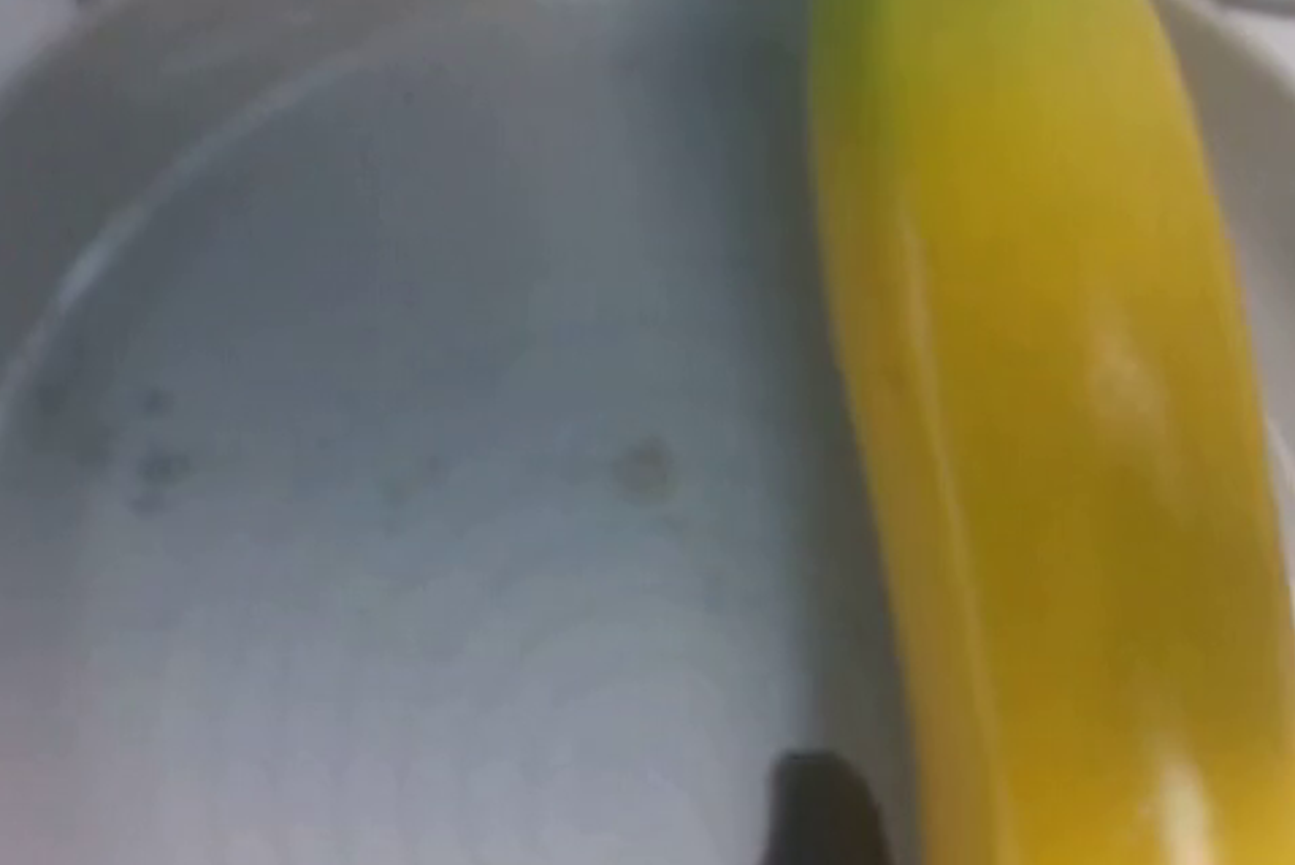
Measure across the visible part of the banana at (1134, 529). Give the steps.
True size ≈ 3.2 cm
Edges: (887, 564), (1271, 511)
Apparent size = √((1271 - 887)² + (564 - 511)²) = 388 px
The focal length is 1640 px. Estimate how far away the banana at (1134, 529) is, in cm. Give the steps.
Distance = focal length × true size / apparent size = 1640 × 3.2 / 388 = 13.5 cm
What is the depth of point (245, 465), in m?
0.173
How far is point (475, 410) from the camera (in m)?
0.172
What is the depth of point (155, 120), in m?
0.162
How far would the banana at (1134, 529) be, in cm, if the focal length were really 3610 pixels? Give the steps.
Distance = focal length × true size / apparent size = 3610 × 3.2 / 388 = 29.8 cm
